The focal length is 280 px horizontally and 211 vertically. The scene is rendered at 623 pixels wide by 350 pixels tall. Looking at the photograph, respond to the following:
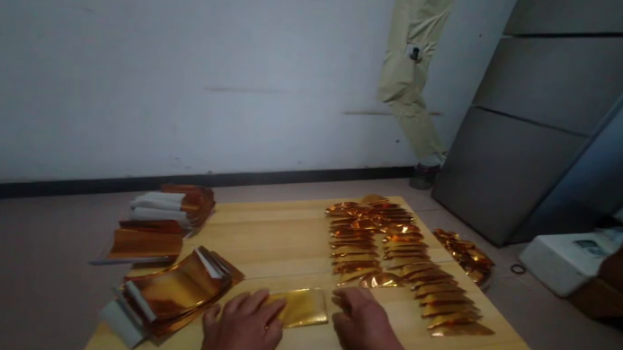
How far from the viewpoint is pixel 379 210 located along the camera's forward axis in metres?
0.67

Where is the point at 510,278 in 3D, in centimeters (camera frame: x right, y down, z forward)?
(83.6, 57.4, 107.1)

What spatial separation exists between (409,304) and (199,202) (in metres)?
0.50

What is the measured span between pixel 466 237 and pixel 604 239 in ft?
1.73

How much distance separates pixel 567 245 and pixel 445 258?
36.63 inches

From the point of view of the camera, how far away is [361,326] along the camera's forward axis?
0.33 meters

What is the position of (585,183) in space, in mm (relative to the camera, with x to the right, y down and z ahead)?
(1088, 40, 1044)

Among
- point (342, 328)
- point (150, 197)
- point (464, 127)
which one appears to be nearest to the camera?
point (342, 328)

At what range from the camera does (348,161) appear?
5.914ft

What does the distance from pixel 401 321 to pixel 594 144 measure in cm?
105.8

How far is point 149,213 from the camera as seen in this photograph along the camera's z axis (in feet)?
1.88

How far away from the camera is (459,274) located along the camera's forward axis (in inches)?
19.06

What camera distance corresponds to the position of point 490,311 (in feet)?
1.32

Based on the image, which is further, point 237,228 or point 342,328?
point 237,228

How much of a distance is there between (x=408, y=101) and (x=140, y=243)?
63.30 inches

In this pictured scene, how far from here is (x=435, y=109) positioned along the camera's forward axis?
1726mm

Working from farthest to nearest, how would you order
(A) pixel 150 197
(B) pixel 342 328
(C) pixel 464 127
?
(C) pixel 464 127 > (A) pixel 150 197 > (B) pixel 342 328

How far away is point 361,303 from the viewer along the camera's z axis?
362 mm

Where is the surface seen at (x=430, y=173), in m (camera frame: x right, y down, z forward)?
(0.814, -0.010, 1.892)

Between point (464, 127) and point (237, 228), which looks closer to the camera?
point (237, 228)

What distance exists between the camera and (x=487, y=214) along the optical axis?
1291 mm

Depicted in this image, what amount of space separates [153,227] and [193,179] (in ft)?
5.01
